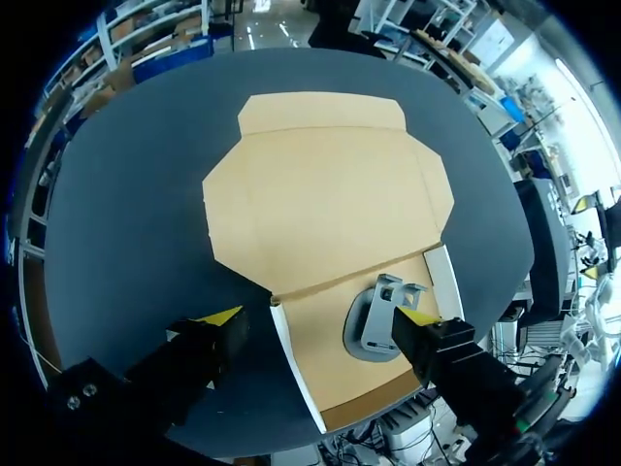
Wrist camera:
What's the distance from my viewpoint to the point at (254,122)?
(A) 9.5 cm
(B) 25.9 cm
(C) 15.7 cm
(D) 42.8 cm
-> (C) 15.7 cm
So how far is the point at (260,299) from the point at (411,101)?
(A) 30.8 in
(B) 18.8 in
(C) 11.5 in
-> (B) 18.8 in
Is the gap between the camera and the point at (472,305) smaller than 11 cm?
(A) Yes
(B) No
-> (B) No
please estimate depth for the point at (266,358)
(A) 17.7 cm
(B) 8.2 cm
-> (A) 17.7 cm
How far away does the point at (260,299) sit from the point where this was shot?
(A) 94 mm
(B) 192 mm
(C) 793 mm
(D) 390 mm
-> (B) 192 mm
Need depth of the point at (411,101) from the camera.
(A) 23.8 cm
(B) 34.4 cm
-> (B) 34.4 cm
